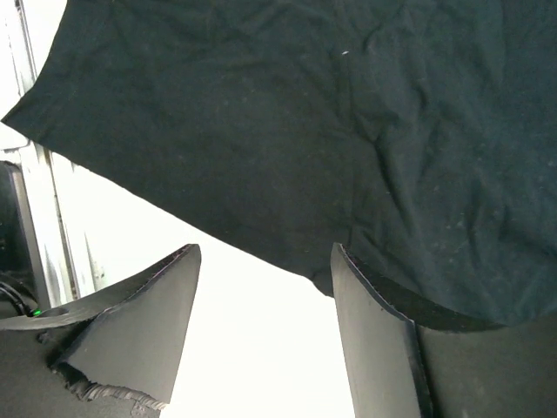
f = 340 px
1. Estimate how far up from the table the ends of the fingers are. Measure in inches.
I'd estimate 3.2 in.
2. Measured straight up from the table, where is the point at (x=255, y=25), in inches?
Its height is 0.0 in.
